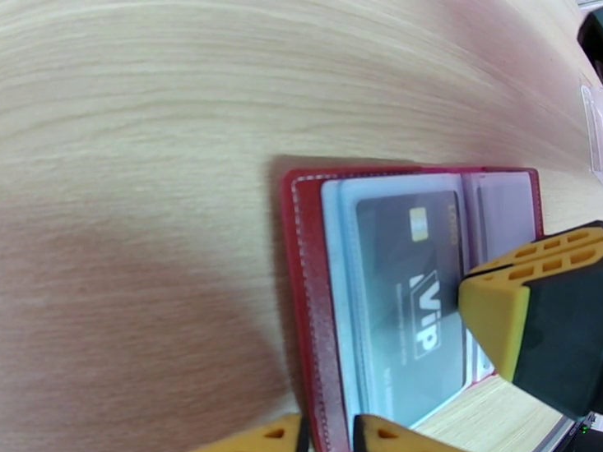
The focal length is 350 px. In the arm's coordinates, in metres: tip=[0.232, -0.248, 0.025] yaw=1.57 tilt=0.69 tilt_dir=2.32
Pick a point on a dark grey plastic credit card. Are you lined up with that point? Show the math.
Dark grey plastic credit card: pixel (404, 287)
Spot straight below the gripper: (310, 408)
Error right in the picture ≈ 0.033 m
Error up in the picture ≈ 0.038 m
Picture right, in the arm's axes = (cos(yaw), sin(yaw)) = (cos(1.57), sin(1.57)) = (0.001, 1.000)
Picture up, in the arm's axes = (-sin(yaw), cos(yaw)) = (-1.000, 0.001)
Move = error right * picture right + error up * picture up = 0.033 * (0.001, 1.000) + 0.038 * (-1.000, 0.001) = (-0.038, 0.033) m
Target = tip + move = (0.232, -0.248) + (-0.038, 0.033) = (0.194, -0.215) m
Length of the move = sqrt((-0.038)^2 + 0.033^2) = 0.050 m
Lined up (within 0.02 m)? 0.050 >= 0.02, so no
